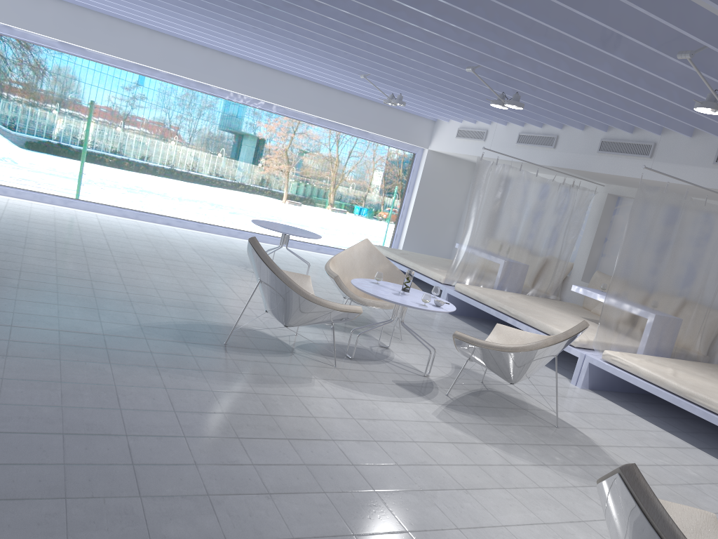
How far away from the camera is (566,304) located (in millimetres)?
7828

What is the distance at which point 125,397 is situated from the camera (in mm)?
3032

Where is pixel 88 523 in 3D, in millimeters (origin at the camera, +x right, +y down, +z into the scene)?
(-891, 835, 2049)

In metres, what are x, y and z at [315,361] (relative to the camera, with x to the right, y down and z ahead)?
(-0.30, 0.64, 4.34)

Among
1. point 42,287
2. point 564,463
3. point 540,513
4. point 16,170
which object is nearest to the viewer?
point 540,513

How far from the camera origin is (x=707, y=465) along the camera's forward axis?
13.9 feet

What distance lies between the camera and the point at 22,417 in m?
2.61

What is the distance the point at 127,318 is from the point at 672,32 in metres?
3.89

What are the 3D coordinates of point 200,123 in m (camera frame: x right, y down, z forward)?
(-2.58, -2.37, 10.14)

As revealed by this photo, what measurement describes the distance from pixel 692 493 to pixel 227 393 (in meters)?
2.77

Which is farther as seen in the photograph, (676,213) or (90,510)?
(676,213)

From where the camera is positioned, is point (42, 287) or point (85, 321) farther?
point (42, 287)

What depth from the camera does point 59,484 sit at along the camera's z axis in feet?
7.26

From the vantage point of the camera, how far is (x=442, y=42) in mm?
4992

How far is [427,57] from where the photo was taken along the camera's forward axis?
5746 millimetres

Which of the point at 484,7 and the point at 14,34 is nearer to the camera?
the point at 484,7

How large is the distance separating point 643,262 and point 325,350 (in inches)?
117

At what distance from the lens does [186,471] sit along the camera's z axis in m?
2.51

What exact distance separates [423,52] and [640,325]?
10.3ft

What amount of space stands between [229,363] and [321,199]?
7.75 m

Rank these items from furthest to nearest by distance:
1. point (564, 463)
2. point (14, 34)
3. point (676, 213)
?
point (14, 34), point (676, 213), point (564, 463)

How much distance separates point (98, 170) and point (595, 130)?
284 inches

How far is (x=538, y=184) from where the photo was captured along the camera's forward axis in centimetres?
765
